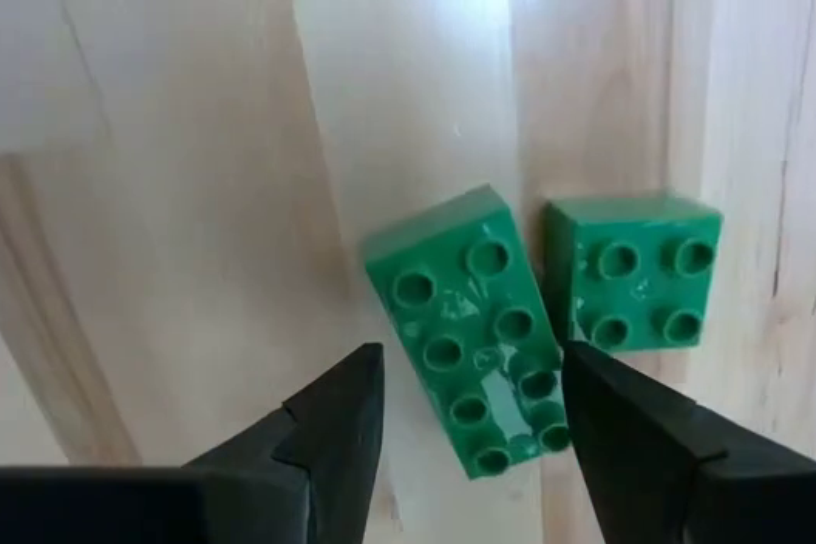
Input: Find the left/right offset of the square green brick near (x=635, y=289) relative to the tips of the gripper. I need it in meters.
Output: right 0.035
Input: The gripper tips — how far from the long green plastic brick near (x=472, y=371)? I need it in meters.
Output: 0.003
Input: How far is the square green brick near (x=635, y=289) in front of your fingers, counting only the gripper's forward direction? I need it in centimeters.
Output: 0.6
